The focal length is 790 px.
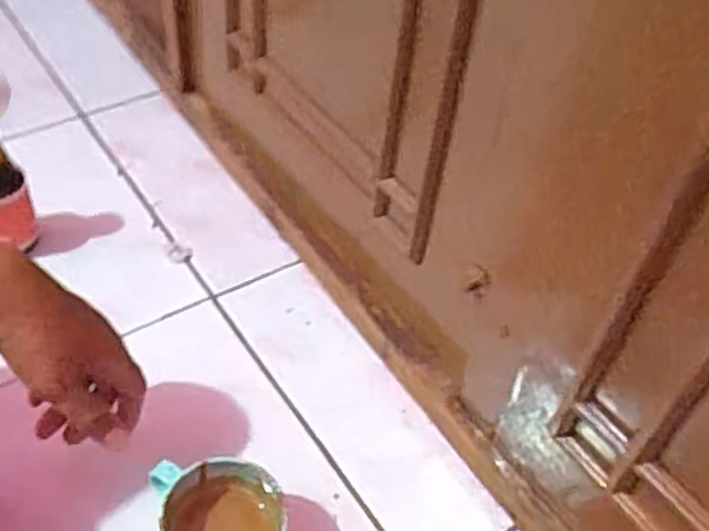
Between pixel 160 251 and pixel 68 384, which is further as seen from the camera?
pixel 160 251

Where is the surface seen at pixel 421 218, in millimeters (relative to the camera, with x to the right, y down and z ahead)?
(47, -34, 585)

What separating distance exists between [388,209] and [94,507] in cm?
30.6

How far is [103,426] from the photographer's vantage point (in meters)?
0.495

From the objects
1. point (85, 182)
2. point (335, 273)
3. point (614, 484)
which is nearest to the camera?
point (614, 484)

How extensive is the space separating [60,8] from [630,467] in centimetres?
106.4

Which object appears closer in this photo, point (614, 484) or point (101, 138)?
point (614, 484)

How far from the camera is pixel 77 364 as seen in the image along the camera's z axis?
1.601 feet

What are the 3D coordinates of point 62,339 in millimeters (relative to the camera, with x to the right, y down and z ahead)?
(-183, 46, 479)

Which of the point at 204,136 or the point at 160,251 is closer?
the point at 160,251

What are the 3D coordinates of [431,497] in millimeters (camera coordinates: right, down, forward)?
(57, 175, 594)

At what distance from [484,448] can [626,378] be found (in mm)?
175

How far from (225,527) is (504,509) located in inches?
8.02

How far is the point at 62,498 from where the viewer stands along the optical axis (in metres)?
0.541

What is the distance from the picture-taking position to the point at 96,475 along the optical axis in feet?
1.812

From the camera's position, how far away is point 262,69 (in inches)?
28.51

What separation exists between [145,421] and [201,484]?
10.6cm

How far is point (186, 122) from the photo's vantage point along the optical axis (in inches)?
33.90

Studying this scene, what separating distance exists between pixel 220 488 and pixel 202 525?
0.089ft

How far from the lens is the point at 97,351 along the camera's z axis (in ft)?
1.632

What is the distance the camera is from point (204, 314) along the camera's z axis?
687mm

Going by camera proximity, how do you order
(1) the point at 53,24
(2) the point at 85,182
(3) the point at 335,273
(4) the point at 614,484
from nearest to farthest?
1. (4) the point at 614,484
2. (3) the point at 335,273
3. (2) the point at 85,182
4. (1) the point at 53,24

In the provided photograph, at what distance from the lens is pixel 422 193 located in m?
0.570
